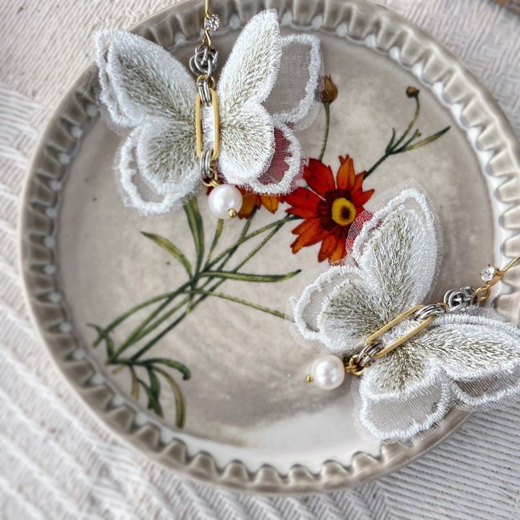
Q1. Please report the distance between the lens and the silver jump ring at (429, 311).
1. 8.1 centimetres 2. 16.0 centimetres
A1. 2.

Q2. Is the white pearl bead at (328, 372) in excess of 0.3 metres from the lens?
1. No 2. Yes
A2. 1.

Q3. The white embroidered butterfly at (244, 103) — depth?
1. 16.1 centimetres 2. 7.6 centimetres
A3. 1.

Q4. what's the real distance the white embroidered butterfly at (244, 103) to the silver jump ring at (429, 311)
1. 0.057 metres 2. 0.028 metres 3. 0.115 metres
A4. 1.

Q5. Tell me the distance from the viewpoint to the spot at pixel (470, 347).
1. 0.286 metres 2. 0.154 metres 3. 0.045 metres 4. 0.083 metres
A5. 2.

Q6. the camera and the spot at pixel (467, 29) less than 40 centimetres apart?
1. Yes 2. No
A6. 1.

